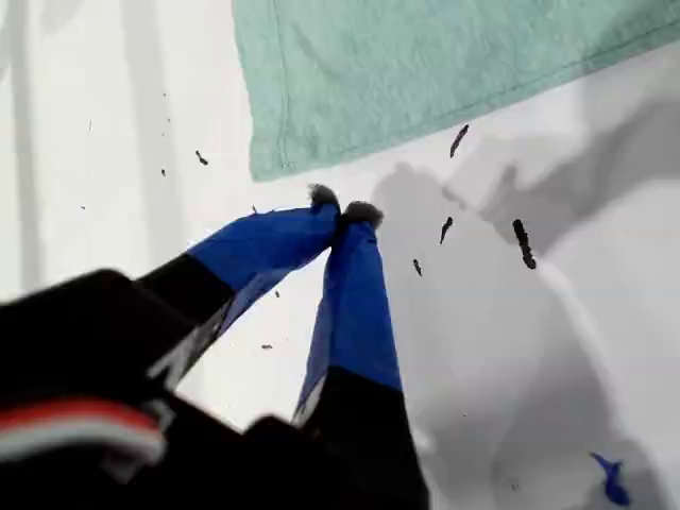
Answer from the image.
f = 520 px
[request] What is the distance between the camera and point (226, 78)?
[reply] 218 mm.
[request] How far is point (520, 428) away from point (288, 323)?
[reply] 95 mm.
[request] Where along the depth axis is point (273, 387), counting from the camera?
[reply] 220 mm.
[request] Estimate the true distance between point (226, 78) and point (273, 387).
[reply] 131 mm.
